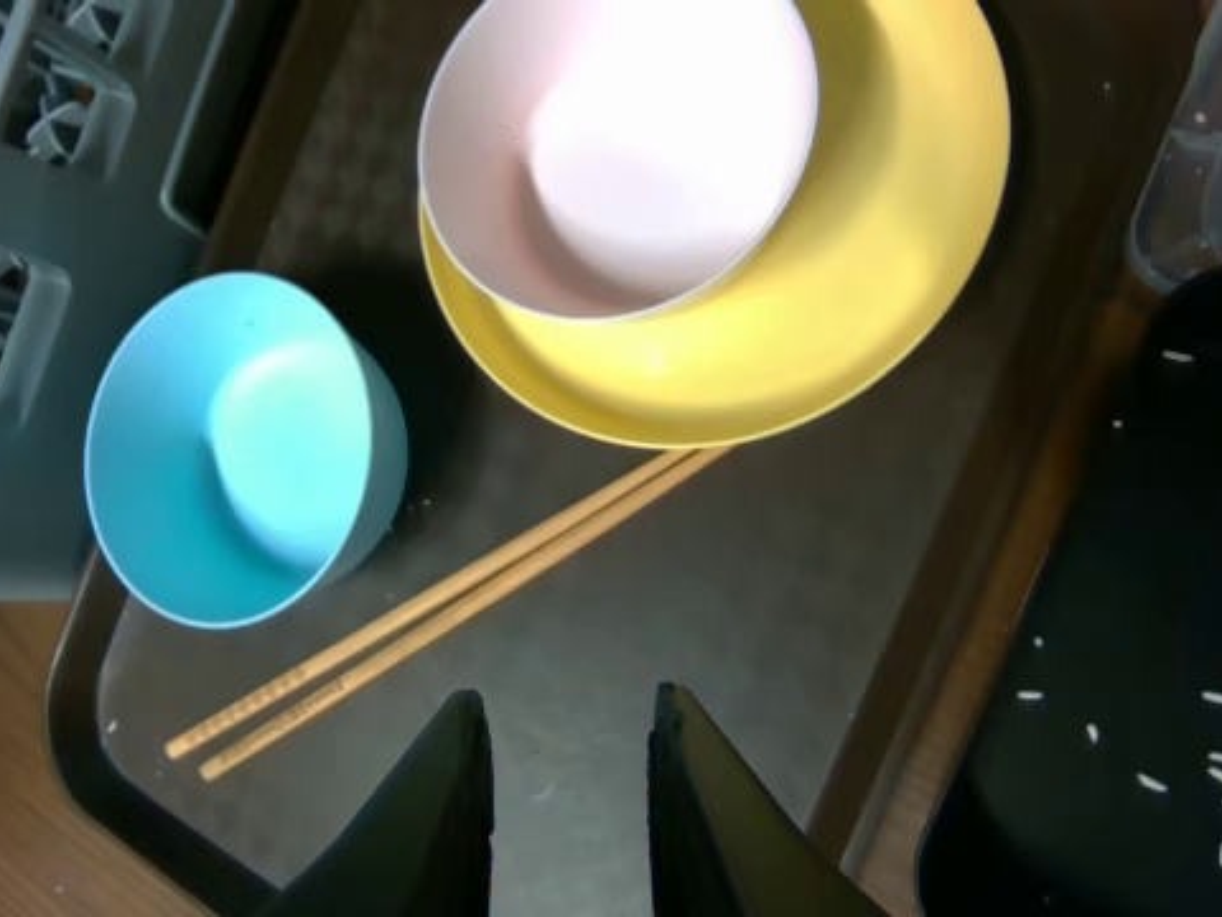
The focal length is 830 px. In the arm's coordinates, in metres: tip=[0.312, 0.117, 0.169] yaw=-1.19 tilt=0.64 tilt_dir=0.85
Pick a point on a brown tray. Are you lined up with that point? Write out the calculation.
Brown tray: pixel (777, 589)
Going straight down, the gripper lands at: (735, 639)
Gap right in the picture ≈ 0.013 m
Gap up in the picture ≈ 0.015 m
Picture right, in the arm's axes = (cos(yaw), sin(yaw)) = (cos(-1.19), sin(-1.19)) = (0.372, -0.928)
Picture up, in the arm's axes = (-sin(yaw), cos(yaw)) = (0.928, 0.372)
Move = gap right * picture right + gap up * picture up = 0.013 * (0.372, -0.928) + 0.015 * (0.928, 0.372) = (0.019, -0.006) m
New position = tip + move = (0.312, 0.117) + (0.019, -0.006) = (0.331, 0.111) m
Distance to move = sqrt(0.019^2 + (-0.006)^2) = 0.01992 m
Lined up (within 0.02 m)? 0.01992 < 0.02, so yes
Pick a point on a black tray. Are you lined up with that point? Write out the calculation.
Black tray: pixel (1185, 571)
Going straight down, the gripper lands at: (735, 639)
Gap right in the picture ≈ 0.121 m
Gap up in the picture ≈ 0.022 m
Picture right, in the arm's axes = (cos(yaw), sin(yaw)) = (cos(-1.19), sin(-1.19)) = (0.372, -0.928)
Picture up, in the arm's axes = (-sin(yaw), cos(yaw)) = (0.928, 0.372)
Move = gap right * picture right + gap up * picture up = 0.121 * (0.372, -0.928) + 0.022 * (0.928, 0.372) = (0.065, -0.104) m
New position = tip + move = (0.312, 0.117) + (0.065, -0.104) = (0.377, 0.013) m
Distance to move = sqrt(0.065^2 + (-0.104)^2) = 0.123 m
Lined up (within 0.02 m)? 0.123 >= 0.02, so no
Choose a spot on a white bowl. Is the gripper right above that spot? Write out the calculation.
White bowl: pixel (619, 131)
Going straight down, the gripper lands at: (735, 639)
Gap right in the picture ≈ -0.034 m
Gap up in the picture ≈ 0.171 m
Picture right, in the arm's axes = (cos(yaw), sin(yaw)) = (cos(-1.19), sin(-1.19)) = (0.372, -0.928)
Picture up, in the arm's axes = (-sin(yaw), cos(yaw)) = (0.928, 0.372)
Move = gap right * picture right + gap up * picture up = -0.034 * (0.372, -0.928) + 0.171 * (0.928, 0.372) = (0.146, 0.095) m
New position = tip + move = (0.312, 0.117) + (0.146, 0.095) = (0.458, 0.212) m
Distance to move = sqrt(0.146^2 + 0.095^2) = 0.174 m
Lined up (within 0.02 m)? 0.174 >= 0.02, so no
